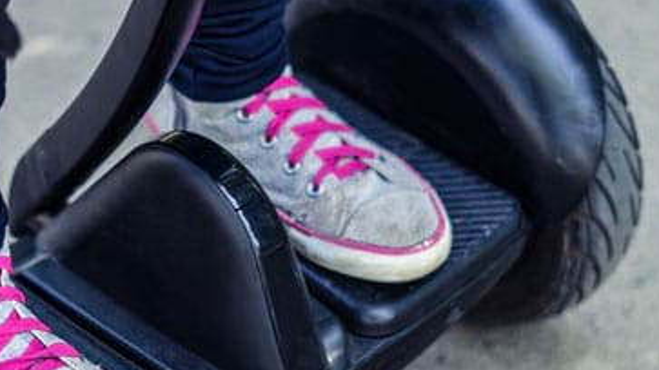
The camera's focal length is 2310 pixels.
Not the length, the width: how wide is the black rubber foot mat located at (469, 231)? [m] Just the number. 0.12
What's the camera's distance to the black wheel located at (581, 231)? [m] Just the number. 1.52
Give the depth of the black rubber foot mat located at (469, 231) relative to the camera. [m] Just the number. 1.48
